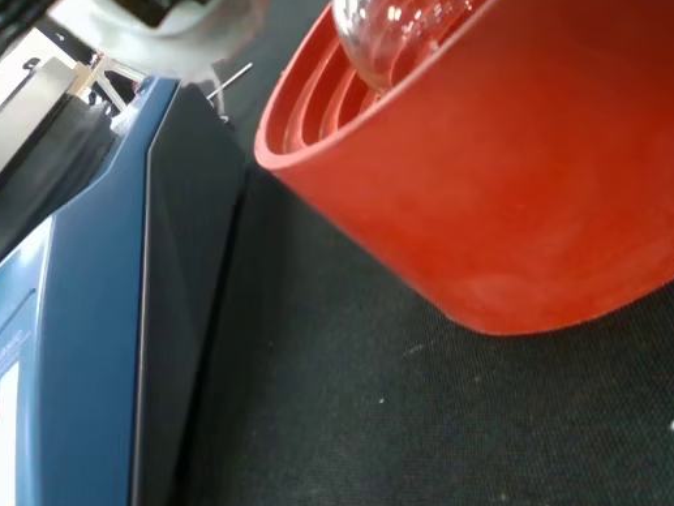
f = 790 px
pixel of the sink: sink not found
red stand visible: yes
